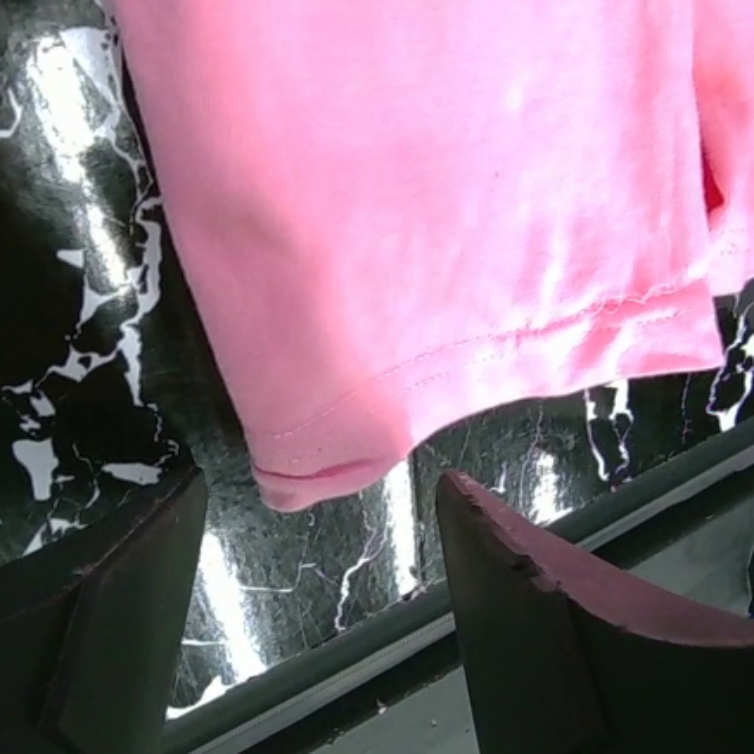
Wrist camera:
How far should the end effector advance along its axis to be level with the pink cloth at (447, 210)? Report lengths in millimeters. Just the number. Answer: 40
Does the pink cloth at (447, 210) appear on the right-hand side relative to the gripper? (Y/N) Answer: Y
